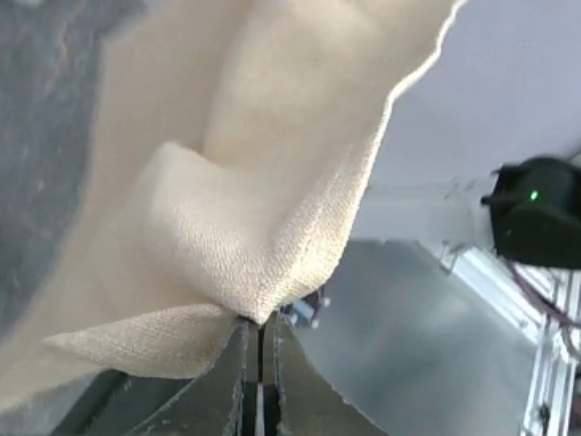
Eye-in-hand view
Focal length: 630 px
how far apart pixel (282, 374) and pixel (365, 247)
(in millimetres) Digits only.
821
Distance, pixel (343, 261) to pixel (284, 411) (millimetres)? Digits only.
793
Please compute the straight-line distance between pixel (142, 401) and pixel (511, 167). (in millimetres) Digits only.
424
What's the depth to pixel (343, 261) (millimetres)? Digits only.
877
